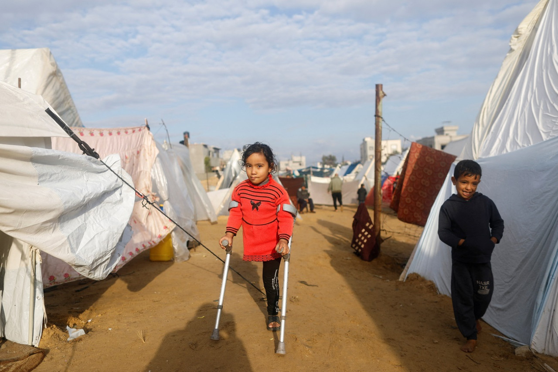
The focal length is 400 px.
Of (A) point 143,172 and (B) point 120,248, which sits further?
(A) point 143,172

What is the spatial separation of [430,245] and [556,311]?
252 cm

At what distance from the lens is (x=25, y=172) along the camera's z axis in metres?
2.82

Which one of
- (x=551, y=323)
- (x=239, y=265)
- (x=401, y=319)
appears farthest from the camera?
(x=239, y=265)

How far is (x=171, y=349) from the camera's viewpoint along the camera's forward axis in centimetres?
329

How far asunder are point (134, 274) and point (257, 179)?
375 cm

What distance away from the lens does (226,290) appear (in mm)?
5074

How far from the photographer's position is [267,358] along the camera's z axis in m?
3.13

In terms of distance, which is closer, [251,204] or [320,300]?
[251,204]

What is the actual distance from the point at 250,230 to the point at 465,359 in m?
2.17

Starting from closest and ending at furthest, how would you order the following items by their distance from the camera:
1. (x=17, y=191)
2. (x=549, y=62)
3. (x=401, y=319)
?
(x=17, y=191) → (x=401, y=319) → (x=549, y=62)

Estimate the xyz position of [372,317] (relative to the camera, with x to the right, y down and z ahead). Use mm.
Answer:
(1049, 1484, 4562)

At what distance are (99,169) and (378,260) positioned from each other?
631 cm

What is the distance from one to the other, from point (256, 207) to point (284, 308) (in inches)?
34.0

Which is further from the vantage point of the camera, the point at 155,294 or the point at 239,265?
the point at 239,265

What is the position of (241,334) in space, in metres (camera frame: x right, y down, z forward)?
(-0.32, 1.29, 3.50)

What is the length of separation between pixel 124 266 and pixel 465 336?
5407 millimetres

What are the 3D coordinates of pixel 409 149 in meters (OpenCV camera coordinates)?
(2.64, -0.73, 8.20)

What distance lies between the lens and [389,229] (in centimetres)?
1372

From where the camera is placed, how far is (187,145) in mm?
14016

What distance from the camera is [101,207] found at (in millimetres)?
3447

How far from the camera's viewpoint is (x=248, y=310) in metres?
4.19

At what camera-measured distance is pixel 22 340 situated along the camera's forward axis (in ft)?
10.6
